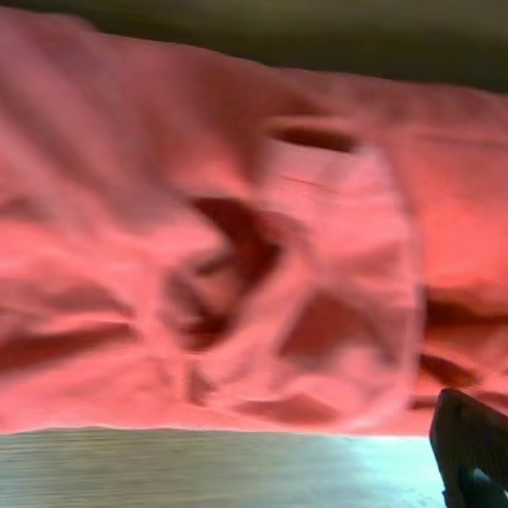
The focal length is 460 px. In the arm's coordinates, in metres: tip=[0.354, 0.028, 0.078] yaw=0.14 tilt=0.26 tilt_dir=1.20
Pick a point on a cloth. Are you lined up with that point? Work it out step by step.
Cloth: pixel (218, 242)
Where the gripper would land: (187, 309)
Gap right in the image ≈ 0.010 m
Gap up in the image ≈ 0.025 m
Image right, in the arm's axes = (cos(yaw), sin(yaw)) = (cos(0.14), sin(0.14)) = (0.990, 0.140)
Image up, in the arm's axes = (-sin(yaw), cos(yaw)) = (-0.140, 0.990)
Move = gap right · image right + gap up · image up = 0.010 · (0.990, 0.140) + 0.025 · (-0.140, 0.990) = (0.006, 0.026) m
Goal = tip + move = (0.354, 0.028) + (0.006, 0.026) = (0.360, 0.054) m
Length of the move = √(0.006² + 0.026²) = 0.027 m
Lined up (within 0.02 m)? 0.027 ≥ 0.02, so no
